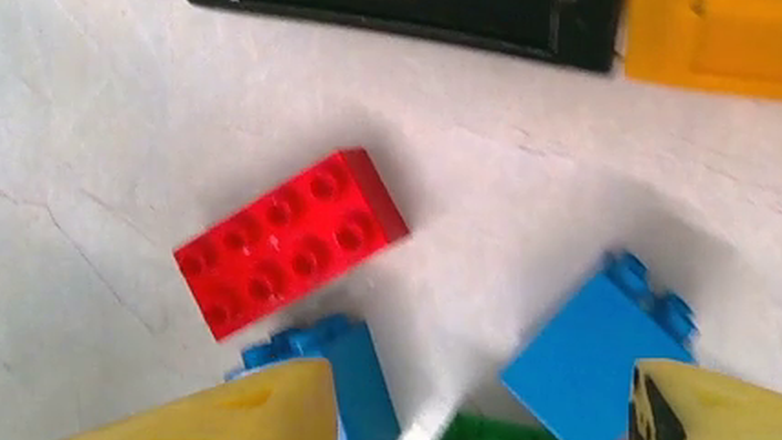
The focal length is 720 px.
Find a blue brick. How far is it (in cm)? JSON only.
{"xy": [570, 375], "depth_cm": 17.6}
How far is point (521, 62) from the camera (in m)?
0.210
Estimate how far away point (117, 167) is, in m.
0.243
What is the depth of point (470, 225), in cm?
21.4
